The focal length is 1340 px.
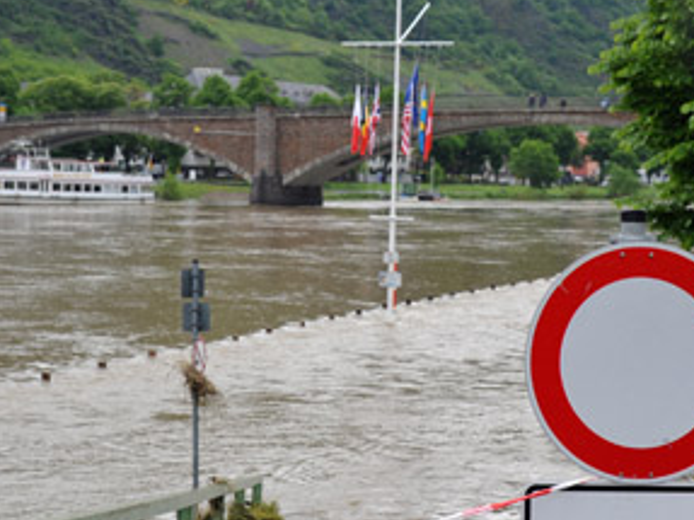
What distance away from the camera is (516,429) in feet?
48.7

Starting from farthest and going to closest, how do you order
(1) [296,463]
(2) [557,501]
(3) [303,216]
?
(3) [303,216], (1) [296,463], (2) [557,501]

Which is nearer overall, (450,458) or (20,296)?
(450,458)

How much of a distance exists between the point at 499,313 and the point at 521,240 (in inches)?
1200

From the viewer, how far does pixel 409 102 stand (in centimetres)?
3039

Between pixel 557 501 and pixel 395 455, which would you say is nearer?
pixel 557 501

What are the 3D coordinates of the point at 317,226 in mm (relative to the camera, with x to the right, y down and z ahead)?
(-1467, -1705, 67516)

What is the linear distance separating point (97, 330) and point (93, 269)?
1410 centimetres

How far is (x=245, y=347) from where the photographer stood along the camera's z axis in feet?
69.6

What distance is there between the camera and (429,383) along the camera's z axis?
710 inches

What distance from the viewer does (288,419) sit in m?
15.2

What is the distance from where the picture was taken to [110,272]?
122 feet

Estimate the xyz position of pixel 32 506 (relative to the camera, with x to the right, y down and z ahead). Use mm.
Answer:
(-2606, 2044, 11117)

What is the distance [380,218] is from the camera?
77.3 m

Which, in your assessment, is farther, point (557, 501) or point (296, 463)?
point (296, 463)

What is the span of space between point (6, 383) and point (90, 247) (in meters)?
30.6

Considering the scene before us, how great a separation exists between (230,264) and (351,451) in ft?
88.8

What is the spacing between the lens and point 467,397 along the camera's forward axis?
16.9 meters

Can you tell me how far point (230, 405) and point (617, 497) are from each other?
13.6 m

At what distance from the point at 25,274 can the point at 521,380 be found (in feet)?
67.5

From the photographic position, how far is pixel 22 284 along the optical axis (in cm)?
3319

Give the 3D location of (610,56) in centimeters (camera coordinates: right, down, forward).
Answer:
(185, -143, 950)

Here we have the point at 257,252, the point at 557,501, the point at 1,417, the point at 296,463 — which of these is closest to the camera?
the point at 557,501
